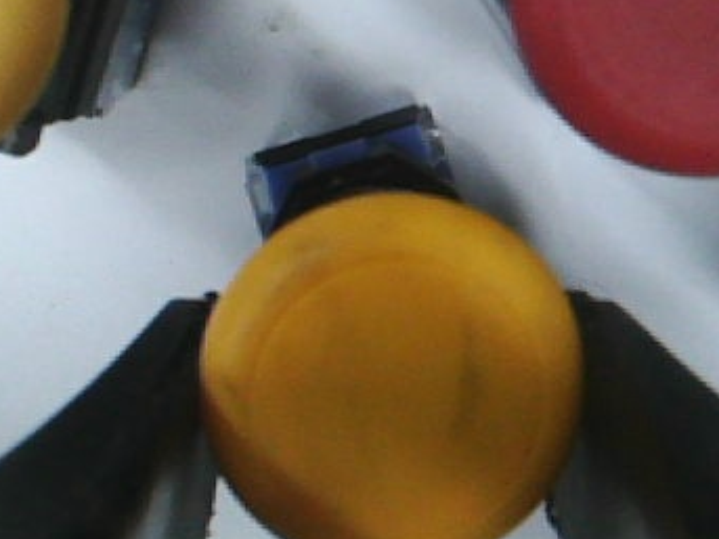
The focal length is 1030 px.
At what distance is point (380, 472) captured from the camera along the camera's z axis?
0.104m

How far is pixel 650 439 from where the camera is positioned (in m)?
0.091

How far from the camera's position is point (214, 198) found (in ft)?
0.566

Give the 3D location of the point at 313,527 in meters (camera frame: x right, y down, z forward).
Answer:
(-0.004, 0.025, 0.107)

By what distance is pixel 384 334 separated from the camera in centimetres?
10.3

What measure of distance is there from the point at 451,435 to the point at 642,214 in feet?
0.272

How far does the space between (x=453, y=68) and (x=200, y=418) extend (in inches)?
3.13

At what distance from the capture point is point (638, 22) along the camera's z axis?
90mm

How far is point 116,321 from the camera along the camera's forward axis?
178 mm

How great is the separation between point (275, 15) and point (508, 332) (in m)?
0.082

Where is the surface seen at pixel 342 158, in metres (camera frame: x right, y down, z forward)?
(-0.002, -0.016, 0.150)

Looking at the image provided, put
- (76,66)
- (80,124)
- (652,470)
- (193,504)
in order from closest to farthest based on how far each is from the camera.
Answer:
1. (652,470)
2. (193,504)
3. (76,66)
4. (80,124)

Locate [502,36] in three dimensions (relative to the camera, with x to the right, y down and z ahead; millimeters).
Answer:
(23, -38, 165)

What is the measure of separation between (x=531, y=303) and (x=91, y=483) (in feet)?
0.149

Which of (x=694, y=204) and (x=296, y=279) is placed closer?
(x=296, y=279)

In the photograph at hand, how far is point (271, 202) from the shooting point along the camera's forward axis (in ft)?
0.494

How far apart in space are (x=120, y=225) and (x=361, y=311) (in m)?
0.083

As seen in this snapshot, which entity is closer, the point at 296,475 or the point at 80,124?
the point at 296,475

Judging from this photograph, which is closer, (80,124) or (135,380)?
(135,380)

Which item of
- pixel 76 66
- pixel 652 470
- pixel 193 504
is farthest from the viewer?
pixel 76 66

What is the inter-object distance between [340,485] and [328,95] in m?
0.080

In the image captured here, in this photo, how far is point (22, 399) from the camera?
0.598 ft

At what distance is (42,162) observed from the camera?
0.561ft
